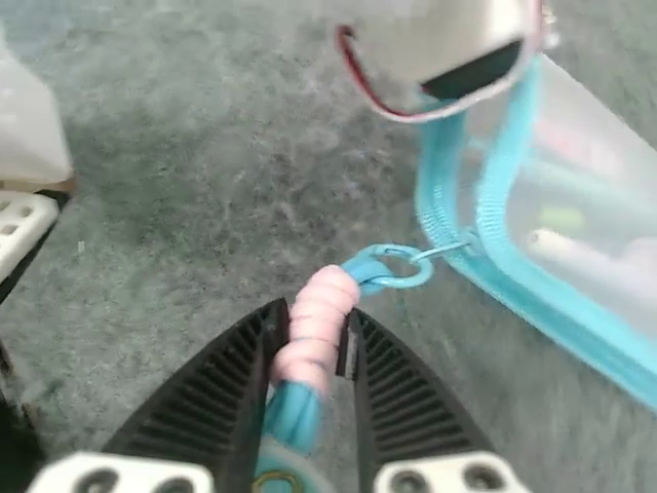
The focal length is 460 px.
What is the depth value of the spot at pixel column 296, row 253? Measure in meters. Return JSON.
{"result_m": 0.236}
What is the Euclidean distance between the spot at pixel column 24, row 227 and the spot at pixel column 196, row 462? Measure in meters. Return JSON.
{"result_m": 0.168}
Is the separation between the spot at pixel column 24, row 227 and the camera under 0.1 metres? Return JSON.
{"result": false}
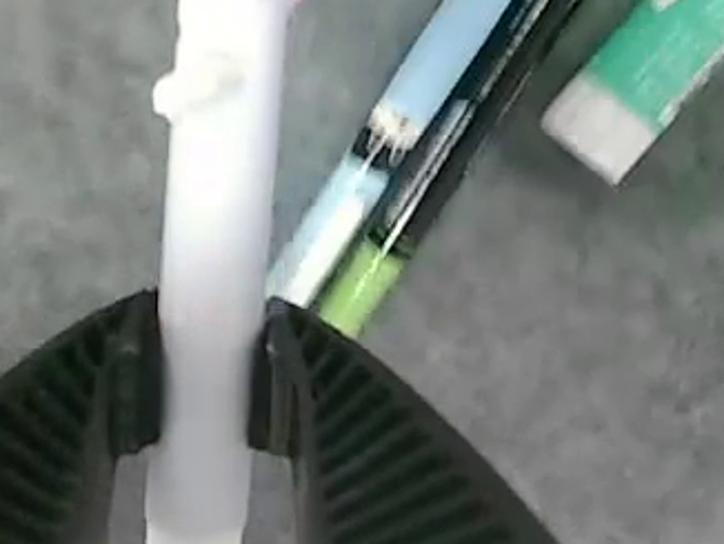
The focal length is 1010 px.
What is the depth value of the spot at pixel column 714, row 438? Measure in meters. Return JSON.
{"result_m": 0.250}
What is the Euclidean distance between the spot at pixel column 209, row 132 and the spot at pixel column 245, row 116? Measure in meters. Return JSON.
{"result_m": 0.005}
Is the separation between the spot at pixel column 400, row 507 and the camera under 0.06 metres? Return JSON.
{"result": false}
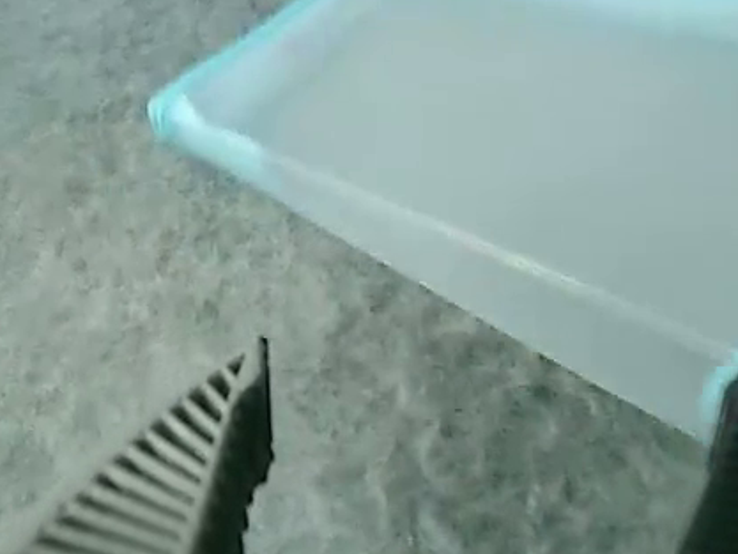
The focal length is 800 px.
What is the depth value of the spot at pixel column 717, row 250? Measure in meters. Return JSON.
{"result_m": 0.206}
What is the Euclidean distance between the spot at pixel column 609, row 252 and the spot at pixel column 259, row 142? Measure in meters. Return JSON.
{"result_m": 0.108}
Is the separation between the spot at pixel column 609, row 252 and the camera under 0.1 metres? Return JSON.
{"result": false}
